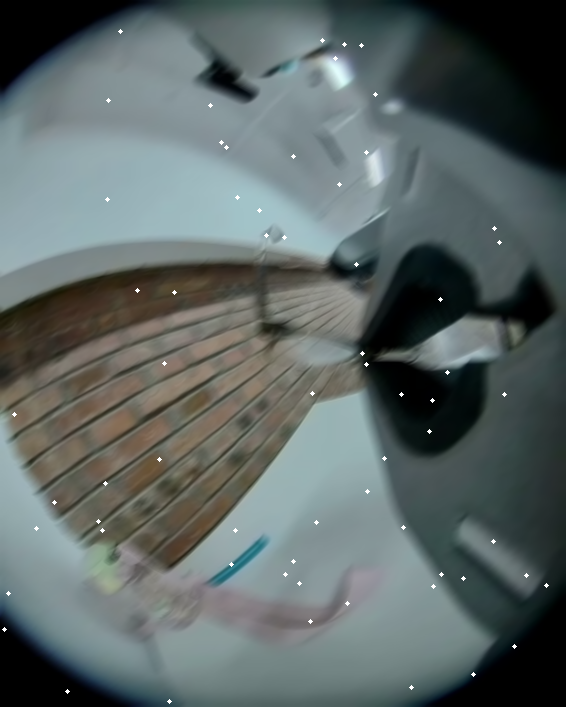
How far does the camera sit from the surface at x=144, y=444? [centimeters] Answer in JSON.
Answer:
{"value_cm": 26.9}
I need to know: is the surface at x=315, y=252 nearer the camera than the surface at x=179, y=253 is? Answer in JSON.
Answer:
{"value": false}
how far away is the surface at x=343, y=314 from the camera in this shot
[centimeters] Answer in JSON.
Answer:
{"value_cm": 139.9}
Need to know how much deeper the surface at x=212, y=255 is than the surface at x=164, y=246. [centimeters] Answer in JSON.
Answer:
{"value_cm": 17.1}
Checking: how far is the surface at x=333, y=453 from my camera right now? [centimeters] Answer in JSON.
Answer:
{"value_cm": 37.0}
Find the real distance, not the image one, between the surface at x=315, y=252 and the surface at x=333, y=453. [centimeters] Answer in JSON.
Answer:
{"value_cm": 128.1}
